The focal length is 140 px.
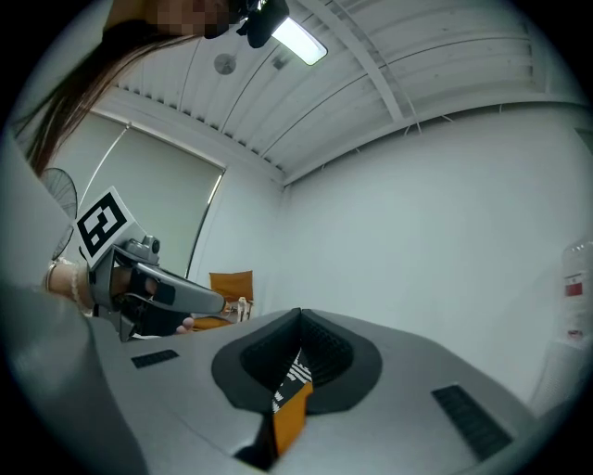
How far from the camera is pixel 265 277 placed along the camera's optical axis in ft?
6.637

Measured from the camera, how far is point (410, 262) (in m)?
0.870

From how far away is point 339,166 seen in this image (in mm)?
1822

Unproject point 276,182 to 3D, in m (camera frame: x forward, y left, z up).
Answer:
(2.476, 0.436, 1.006)

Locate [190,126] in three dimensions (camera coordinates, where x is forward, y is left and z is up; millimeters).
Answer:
(1390, 1583, 1587)

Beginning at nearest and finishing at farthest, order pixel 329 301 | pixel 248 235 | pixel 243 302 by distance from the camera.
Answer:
pixel 329 301 < pixel 243 302 < pixel 248 235

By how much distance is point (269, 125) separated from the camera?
1638mm

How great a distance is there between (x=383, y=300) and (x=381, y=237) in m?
0.519

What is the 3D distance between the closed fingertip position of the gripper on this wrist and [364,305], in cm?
115.6

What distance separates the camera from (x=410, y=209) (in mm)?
988

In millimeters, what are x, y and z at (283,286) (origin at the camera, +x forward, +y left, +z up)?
(1780, 213, -654)

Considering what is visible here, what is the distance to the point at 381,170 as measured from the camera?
51.56 inches

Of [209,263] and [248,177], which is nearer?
[209,263]

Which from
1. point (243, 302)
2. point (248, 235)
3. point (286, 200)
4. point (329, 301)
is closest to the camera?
point (329, 301)

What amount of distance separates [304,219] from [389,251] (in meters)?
1.211

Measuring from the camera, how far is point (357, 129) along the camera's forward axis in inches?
58.19

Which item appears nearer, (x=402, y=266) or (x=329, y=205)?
(x=402, y=266)

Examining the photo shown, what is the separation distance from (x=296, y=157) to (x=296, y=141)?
308mm

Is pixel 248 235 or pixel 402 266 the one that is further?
pixel 248 235

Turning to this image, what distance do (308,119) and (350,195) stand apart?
3.737 ft

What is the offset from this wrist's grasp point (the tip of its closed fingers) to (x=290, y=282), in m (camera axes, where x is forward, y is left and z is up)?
(1.607, 0.115, -0.526)

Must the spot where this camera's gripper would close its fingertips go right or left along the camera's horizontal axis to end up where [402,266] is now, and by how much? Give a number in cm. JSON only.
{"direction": "right", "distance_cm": 77.7}

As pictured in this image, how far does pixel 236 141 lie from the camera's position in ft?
6.262

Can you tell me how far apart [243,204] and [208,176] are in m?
0.692

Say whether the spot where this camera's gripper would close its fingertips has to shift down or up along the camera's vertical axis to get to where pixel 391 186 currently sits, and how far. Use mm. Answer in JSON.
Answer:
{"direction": "up", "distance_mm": 544}

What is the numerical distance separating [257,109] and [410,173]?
1946 millimetres

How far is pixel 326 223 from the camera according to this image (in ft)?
5.345
